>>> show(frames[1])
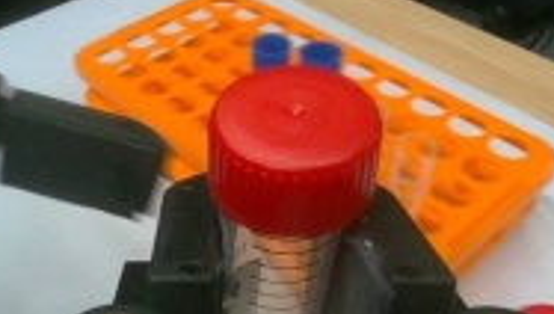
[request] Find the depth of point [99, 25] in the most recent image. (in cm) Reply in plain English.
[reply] Around 49.4 centimetres.
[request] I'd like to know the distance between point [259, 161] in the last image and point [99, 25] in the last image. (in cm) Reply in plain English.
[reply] I get 46.1 centimetres.
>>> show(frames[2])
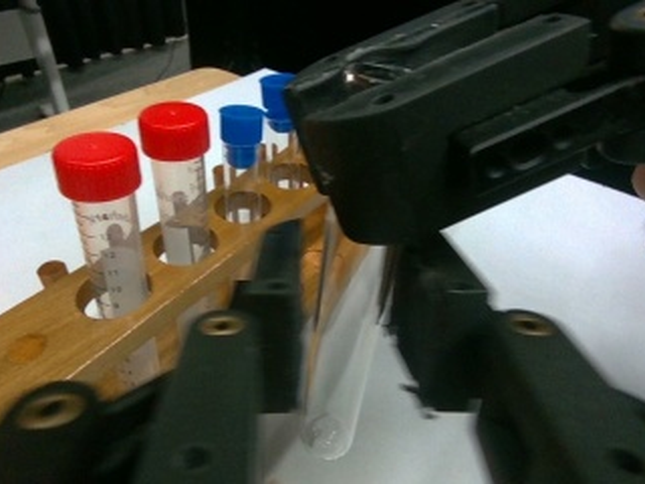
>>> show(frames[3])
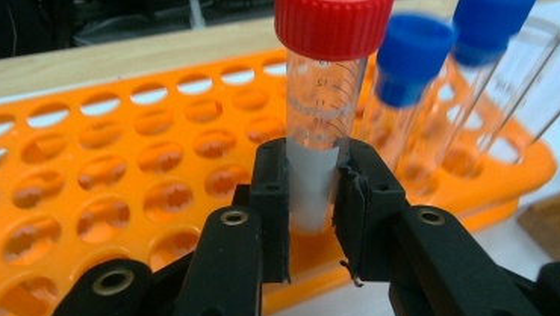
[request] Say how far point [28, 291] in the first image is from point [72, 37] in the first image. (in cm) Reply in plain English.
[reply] approx 24.0 centimetres
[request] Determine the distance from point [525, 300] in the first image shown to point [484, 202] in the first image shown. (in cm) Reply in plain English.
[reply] Just about 5.7 centimetres.
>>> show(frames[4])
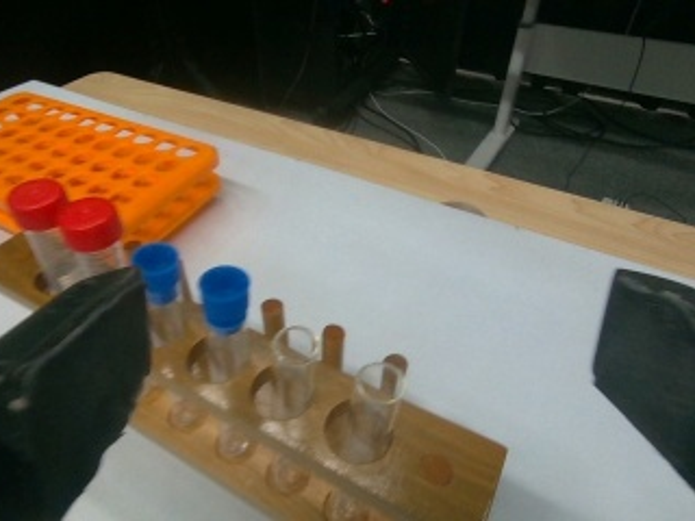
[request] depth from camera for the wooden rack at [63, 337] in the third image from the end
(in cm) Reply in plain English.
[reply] The wooden rack at [63, 337] in the third image from the end sits about 12.0 centimetres away.
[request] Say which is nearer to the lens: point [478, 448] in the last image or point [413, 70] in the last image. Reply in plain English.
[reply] Going with point [478, 448] in the last image.
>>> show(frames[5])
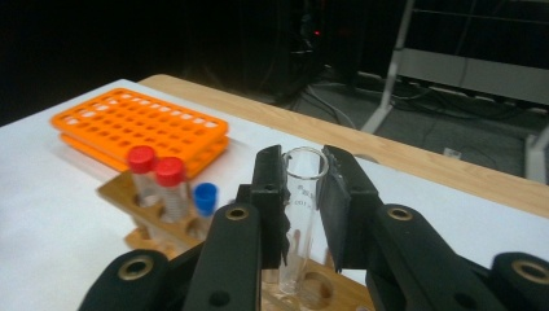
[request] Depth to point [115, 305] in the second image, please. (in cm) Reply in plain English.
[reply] I'd estimate 13.1 centimetres.
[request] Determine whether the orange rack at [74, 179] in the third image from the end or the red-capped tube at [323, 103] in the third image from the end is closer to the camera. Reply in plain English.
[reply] Pretty sure it's the red-capped tube.
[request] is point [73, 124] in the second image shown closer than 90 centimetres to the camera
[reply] yep
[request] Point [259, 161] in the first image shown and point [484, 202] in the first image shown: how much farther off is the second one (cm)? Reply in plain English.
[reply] 21.9 centimetres farther.
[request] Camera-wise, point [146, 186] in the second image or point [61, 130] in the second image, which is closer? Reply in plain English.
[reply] Point [146, 186] in the second image is closer.
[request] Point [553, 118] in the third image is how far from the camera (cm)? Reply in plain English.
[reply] Looks like 12.1 centimetres.
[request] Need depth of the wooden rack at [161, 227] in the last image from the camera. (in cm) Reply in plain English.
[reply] 20.5 centimetres from the camera.
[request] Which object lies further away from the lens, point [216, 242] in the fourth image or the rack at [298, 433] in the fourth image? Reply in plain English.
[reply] Point [216, 242] in the fourth image is farther.
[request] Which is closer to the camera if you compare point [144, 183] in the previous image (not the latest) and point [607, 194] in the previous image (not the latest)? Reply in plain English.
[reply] It's point [144, 183] in the previous image (not the latest).
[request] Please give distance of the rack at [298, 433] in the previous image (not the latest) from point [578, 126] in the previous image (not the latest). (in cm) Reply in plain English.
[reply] It's about 192.7 centimetres.
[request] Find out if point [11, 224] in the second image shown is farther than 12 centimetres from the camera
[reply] yep
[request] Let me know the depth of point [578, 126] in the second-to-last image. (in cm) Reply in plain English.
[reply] It's about 178.4 centimetres away.
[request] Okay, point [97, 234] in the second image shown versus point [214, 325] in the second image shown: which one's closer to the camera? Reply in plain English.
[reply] Point [214, 325] in the second image shown is in front.
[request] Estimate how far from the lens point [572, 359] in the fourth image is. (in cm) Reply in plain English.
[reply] That's 28.2 centimetres.
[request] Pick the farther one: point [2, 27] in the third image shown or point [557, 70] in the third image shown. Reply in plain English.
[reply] Point [2, 27] in the third image shown.
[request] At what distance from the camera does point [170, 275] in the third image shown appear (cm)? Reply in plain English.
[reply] About 6.7 centimetres from the camera.
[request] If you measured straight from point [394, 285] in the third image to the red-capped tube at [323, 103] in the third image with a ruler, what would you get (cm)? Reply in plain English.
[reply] They're about 4.5 centimetres apart.
